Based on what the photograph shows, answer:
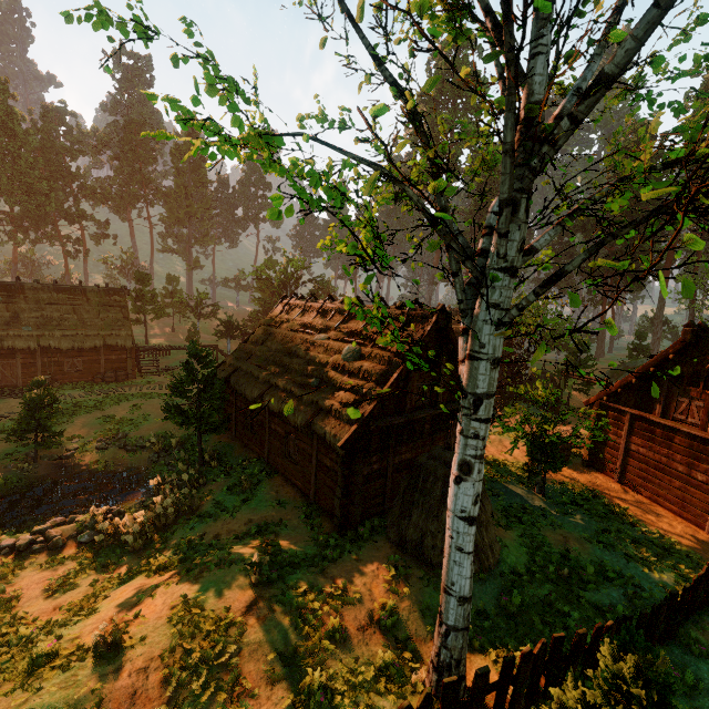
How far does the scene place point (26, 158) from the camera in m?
43.0

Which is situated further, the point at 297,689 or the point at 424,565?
the point at 424,565

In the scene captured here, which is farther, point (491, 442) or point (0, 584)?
point (491, 442)

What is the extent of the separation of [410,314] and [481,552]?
855cm

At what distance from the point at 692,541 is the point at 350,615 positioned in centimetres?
1371

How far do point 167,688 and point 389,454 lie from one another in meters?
8.61

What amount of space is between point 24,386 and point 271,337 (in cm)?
2192

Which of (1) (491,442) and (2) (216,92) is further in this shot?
(1) (491,442)

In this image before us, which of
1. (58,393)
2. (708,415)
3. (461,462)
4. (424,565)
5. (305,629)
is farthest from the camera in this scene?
(58,393)

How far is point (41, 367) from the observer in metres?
27.5

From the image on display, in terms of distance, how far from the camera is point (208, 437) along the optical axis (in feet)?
66.9

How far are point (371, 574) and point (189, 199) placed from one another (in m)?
66.9

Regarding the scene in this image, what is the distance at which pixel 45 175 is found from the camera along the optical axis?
48.8 m

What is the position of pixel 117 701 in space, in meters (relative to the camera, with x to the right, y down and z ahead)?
(-4.10, 6.02, 6.15)

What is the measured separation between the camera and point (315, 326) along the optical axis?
59.8 feet

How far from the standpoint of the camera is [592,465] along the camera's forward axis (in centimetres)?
1906

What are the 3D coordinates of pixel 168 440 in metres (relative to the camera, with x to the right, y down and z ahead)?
(-10.84, 5.01, 20.70)

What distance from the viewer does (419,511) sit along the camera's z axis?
412 inches

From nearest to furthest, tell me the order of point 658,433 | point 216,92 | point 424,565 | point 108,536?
point 216,92 < point 424,565 < point 108,536 < point 658,433

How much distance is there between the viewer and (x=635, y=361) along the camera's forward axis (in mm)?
41531

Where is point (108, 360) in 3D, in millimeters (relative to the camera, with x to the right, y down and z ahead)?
(-21001, 519, 30203)

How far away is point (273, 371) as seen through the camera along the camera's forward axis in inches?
661

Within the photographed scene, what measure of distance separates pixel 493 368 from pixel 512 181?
9.07 ft
